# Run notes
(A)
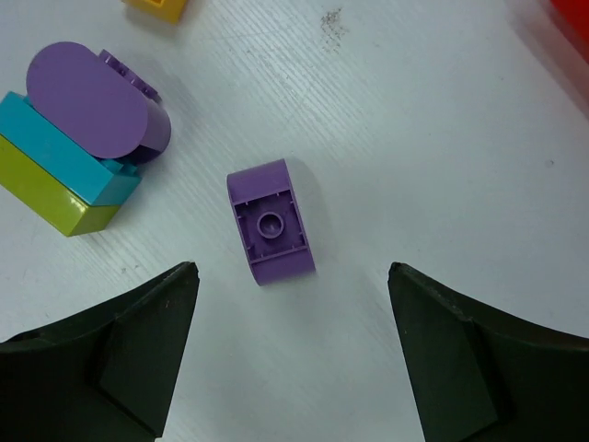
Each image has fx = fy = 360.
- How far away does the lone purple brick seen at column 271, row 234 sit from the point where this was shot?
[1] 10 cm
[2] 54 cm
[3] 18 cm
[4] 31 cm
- 3
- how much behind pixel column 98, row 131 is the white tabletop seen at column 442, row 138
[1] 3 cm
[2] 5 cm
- 1
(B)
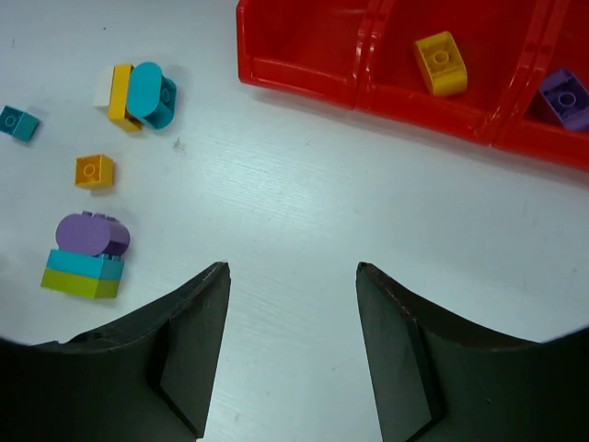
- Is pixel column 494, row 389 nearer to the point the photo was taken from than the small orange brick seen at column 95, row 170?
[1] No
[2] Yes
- 2
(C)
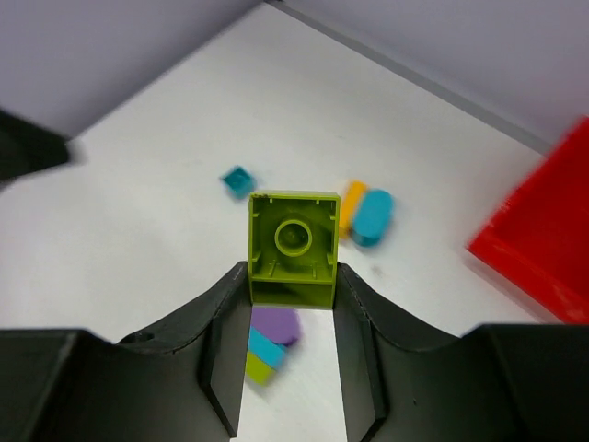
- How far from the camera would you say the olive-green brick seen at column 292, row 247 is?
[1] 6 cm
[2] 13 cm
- 2
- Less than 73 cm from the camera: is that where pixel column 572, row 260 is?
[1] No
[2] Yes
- 2
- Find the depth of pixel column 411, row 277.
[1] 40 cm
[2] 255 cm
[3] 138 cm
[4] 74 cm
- 1
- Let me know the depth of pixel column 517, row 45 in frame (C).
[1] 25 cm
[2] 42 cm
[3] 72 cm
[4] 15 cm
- 2
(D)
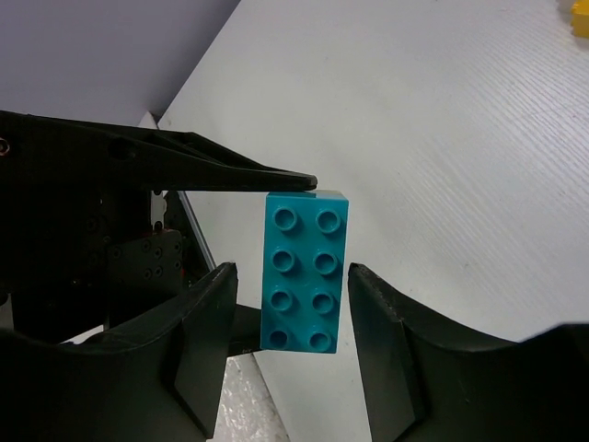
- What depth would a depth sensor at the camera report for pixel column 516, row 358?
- 4 cm
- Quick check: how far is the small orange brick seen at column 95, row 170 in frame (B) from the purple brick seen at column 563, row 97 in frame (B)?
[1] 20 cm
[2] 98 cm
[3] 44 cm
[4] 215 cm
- 3
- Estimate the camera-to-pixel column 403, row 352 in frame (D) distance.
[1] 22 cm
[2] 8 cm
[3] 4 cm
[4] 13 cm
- 2
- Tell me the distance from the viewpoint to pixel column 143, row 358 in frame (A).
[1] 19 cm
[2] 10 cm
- 2
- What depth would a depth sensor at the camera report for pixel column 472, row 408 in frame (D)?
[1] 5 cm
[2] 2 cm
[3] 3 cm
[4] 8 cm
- 1
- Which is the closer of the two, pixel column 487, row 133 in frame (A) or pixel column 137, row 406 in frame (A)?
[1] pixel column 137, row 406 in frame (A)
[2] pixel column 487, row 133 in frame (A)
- 1
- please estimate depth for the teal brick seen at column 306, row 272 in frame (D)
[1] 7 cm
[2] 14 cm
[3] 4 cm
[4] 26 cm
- 2
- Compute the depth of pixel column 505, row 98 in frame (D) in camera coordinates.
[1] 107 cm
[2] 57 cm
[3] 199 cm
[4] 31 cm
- 4
